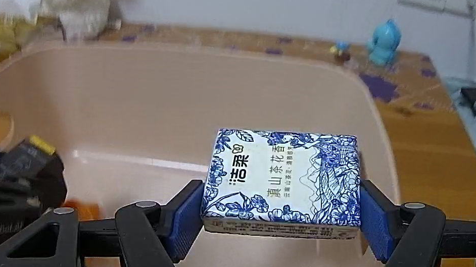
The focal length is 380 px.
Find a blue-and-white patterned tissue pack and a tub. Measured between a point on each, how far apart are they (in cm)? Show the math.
Blue-and-white patterned tissue pack: pixel (284, 181), depth ≈ 13.0 cm
Tub: pixel (162, 96), depth ≈ 30.9 cm
Difference in the image plane ≈ 10.6 cm
Depth difference = 30.9 - 13.0 = 17.9 cm
Straight-line distance = sqrt(difference in the image plane^2 + depth difference^2) = sqrt(10.6^2 + 17.9^2) = 20.8 cm
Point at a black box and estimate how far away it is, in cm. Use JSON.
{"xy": [26, 159], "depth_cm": 18.6}
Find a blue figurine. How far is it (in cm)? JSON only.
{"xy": [385, 43], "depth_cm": 55.5}
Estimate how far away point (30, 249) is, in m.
0.07
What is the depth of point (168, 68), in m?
0.30
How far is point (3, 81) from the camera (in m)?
0.25
